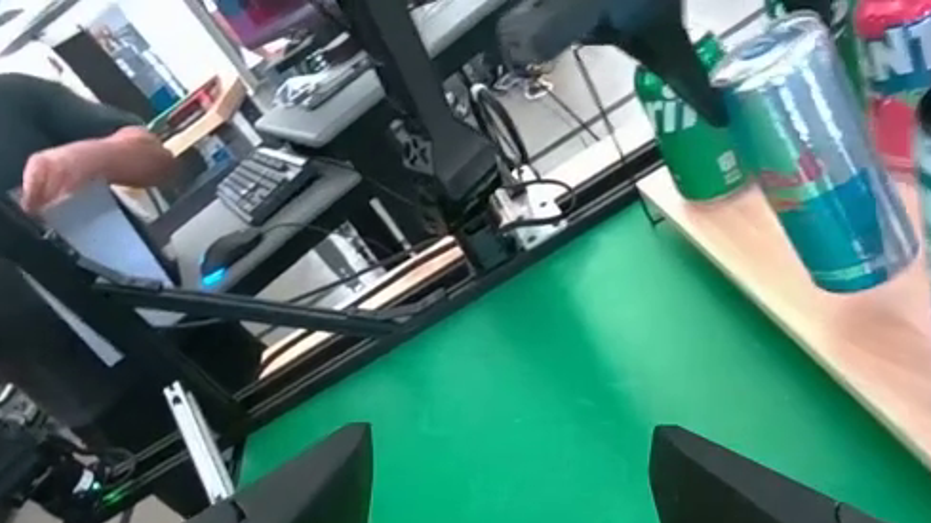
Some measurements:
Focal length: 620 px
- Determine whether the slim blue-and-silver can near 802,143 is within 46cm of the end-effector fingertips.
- Yes.
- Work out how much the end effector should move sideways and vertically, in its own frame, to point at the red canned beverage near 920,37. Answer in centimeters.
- 24.4cm right and 9.6cm up.
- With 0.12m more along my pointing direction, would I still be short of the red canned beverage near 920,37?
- Yes.
